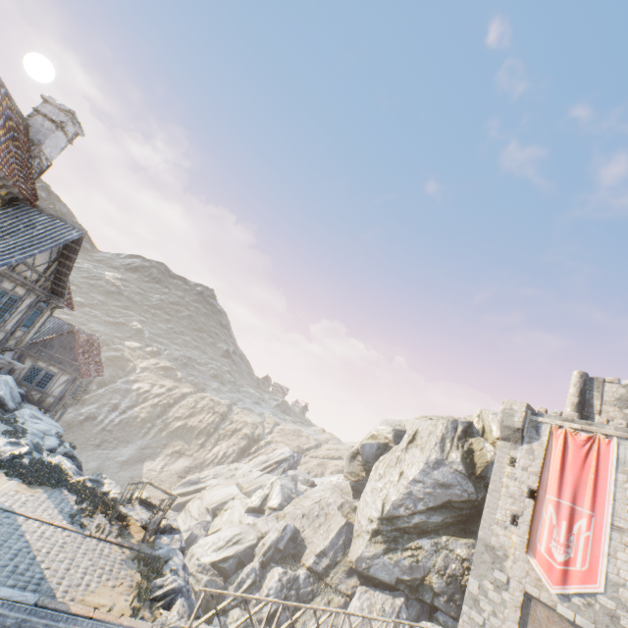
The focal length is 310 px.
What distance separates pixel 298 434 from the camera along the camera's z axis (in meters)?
70.9

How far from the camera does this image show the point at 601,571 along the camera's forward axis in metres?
15.9

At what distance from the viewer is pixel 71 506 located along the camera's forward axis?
1291 centimetres

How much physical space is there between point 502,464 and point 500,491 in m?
1.70

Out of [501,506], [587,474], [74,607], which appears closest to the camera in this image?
[74,607]

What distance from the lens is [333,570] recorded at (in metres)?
26.3

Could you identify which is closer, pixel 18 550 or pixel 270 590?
pixel 18 550

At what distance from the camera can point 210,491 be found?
131ft

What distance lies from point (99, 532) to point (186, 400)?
173 ft

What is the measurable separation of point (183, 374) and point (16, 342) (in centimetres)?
6116

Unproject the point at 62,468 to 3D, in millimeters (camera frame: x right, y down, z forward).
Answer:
(-11848, 7275, 14781)

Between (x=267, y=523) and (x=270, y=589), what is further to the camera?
(x=267, y=523)

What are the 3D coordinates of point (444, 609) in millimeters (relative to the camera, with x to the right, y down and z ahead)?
(8735, 19727, 20938)

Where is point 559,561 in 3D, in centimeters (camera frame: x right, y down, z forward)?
(1333, 1344, 1703)

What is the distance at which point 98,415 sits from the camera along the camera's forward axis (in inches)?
1813

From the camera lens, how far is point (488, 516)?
20766mm

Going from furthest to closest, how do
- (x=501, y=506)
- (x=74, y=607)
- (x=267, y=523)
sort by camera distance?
(x=267, y=523), (x=501, y=506), (x=74, y=607)

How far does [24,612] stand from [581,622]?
23.1 meters

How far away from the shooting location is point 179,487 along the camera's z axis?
41406mm

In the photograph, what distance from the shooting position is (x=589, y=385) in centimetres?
2484

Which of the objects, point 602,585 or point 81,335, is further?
point 81,335

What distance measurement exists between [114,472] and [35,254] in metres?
38.4

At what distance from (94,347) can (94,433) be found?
21.9 m
